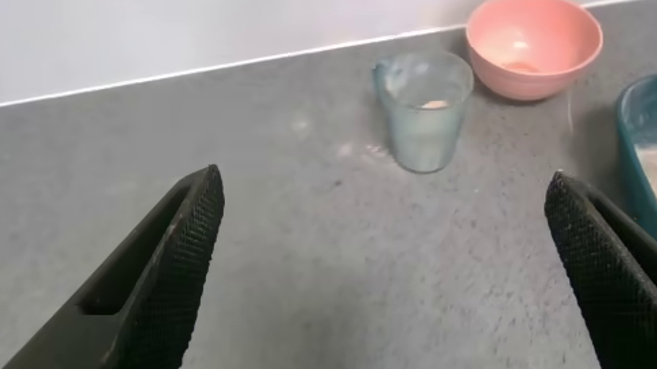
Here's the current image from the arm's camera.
Which is nearer to us in this shot, the spot at <166, 163> or the spot at <357, 274>? The spot at <357, 274>
which is deeper the spot at <369, 154> or the spot at <131, 109> The spot at <131, 109>
Need to know if the spot at <582, 2> is further from the camera than the spot at <656, 136>. Answer yes or no. Yes
Is the gap between the camera and the spot at <124, 164> smaller than 0.26 m? Answer yes or no. No
